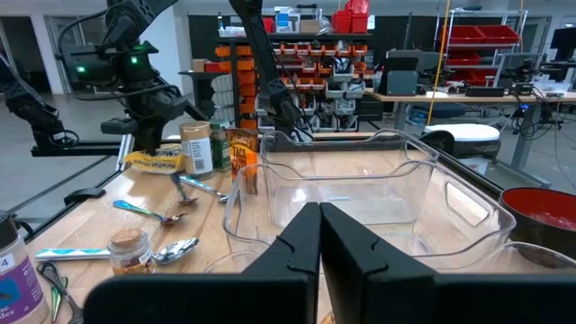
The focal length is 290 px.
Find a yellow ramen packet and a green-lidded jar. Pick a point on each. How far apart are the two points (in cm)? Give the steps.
Yellow ramen packet: at (165, 163), depth ≈ 60.1 cm
Green-lidded jar: at (219, 125), depth ≈ 59.6 cm
Gap across the image ≈ 13.7 cm
Depth gap = 60.1 − 59.6 = 0.5 cm
Total distance = √(gap across the image² + depth gap²) = √(13.7² + 0.5²) = 13.7 cm
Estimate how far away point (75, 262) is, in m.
0.36
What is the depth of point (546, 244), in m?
0.32
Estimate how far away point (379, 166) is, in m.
0.66
